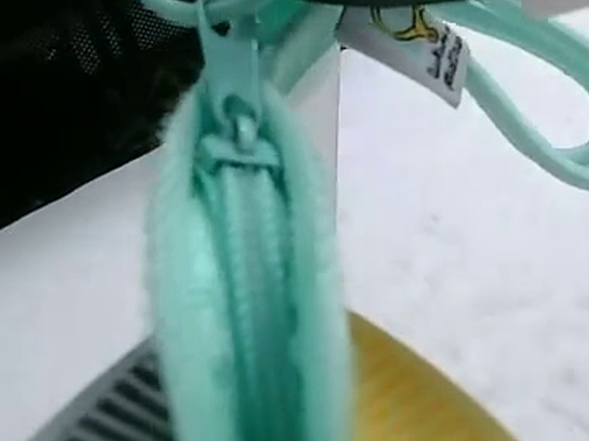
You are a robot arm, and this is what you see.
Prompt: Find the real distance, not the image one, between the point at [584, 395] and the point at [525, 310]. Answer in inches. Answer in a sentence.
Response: The point at [584, 395] and the point at [525, 310] are 1.9 in apart.

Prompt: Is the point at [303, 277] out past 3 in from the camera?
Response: yep

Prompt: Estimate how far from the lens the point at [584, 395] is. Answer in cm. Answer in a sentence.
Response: From the lens, the point at [584, 395] is about 29.4 cm away.

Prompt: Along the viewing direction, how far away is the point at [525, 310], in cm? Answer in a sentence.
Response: The range from the camera to the point at [525, 310] is 33.0 cm.

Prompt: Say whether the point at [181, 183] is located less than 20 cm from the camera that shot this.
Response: yep

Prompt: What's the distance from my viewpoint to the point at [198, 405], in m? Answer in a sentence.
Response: Looking through the camera, the point at [198, 405] is about 0.100 m away.

